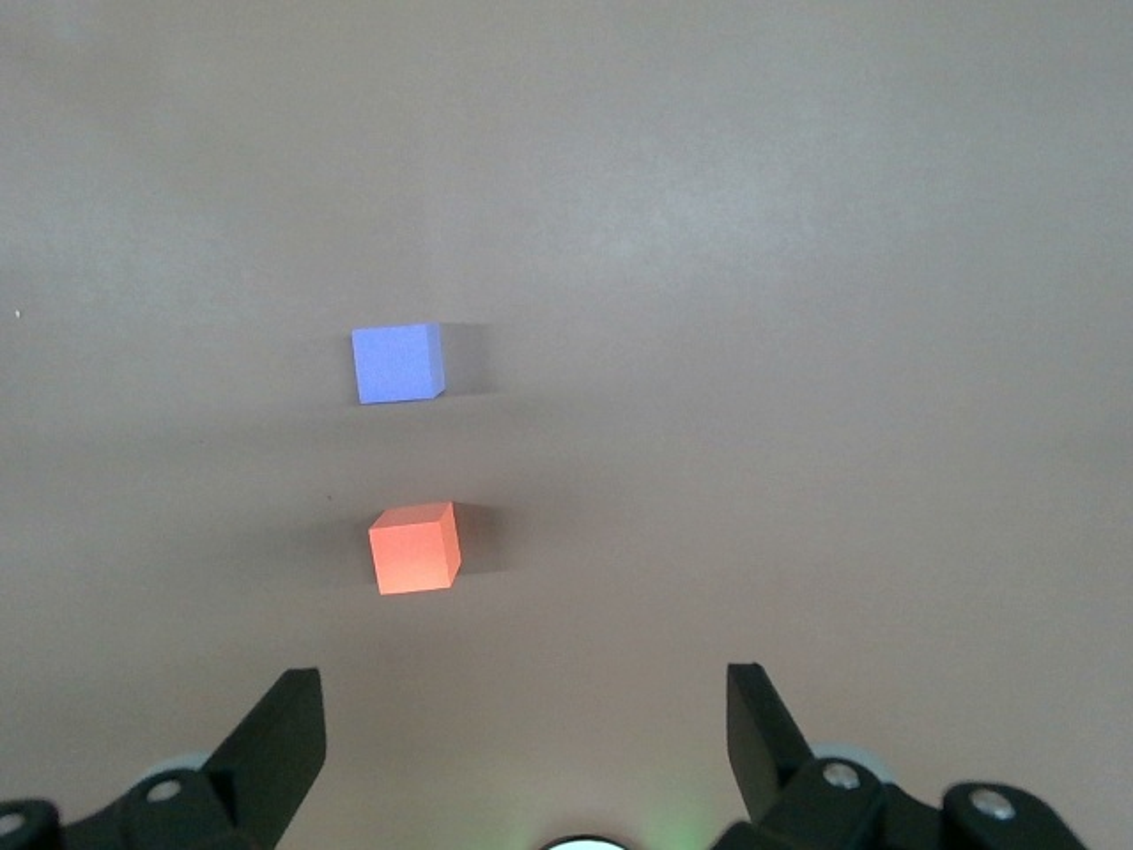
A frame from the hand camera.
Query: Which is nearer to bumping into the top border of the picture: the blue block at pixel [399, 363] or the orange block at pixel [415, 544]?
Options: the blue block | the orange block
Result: the blue block
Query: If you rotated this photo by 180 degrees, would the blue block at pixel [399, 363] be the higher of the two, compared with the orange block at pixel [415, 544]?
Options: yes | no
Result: no
